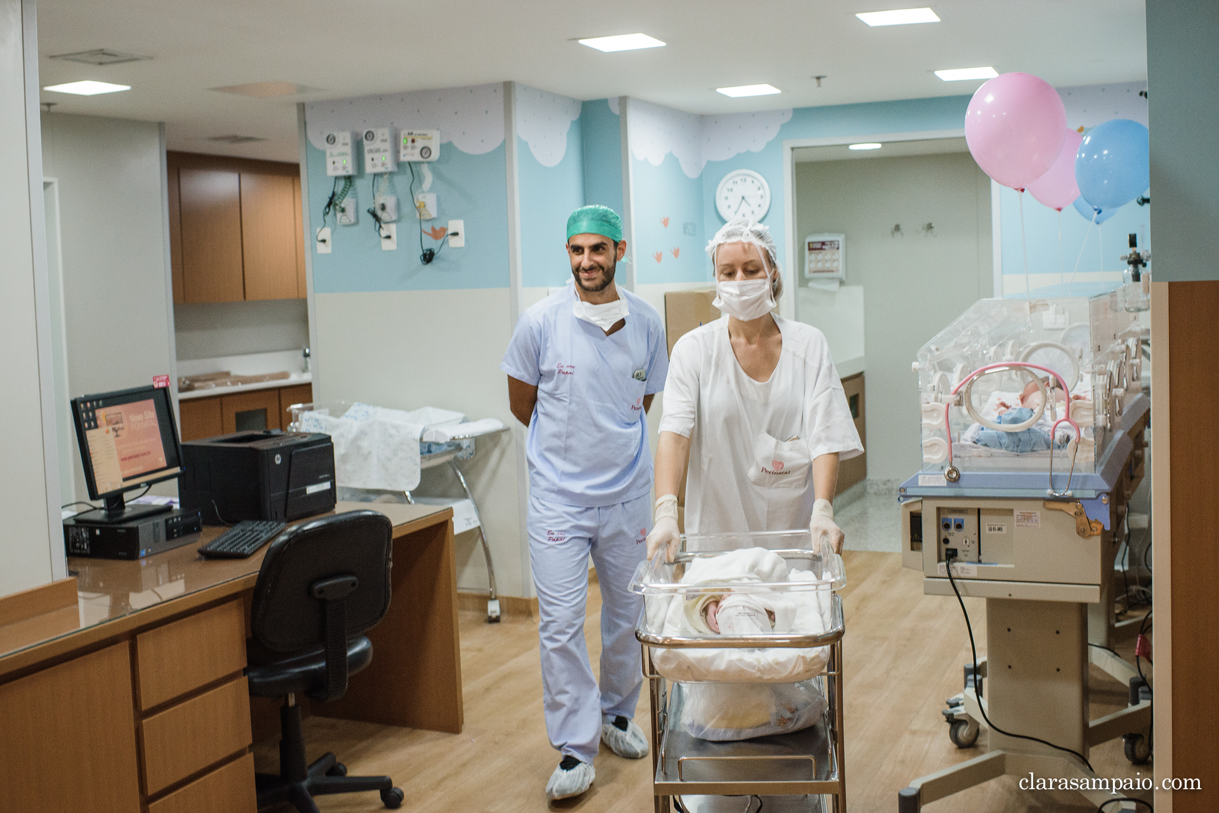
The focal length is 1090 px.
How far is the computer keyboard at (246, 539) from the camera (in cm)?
286.7
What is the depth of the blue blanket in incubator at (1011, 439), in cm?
256.4
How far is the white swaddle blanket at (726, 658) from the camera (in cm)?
173.1
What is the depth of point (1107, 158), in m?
3.727
